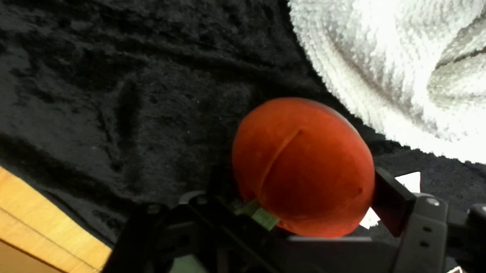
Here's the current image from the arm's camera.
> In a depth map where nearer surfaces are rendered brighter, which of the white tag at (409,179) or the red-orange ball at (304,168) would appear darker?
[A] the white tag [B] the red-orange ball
[A]
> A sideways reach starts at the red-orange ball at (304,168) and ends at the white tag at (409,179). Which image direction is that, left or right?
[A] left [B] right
[B]
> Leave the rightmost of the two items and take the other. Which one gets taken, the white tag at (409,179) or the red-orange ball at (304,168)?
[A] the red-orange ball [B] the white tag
[A]
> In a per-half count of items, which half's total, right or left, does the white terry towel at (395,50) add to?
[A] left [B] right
[B]
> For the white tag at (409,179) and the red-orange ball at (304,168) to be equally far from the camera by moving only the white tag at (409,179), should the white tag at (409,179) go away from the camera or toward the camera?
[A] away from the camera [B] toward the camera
[B]
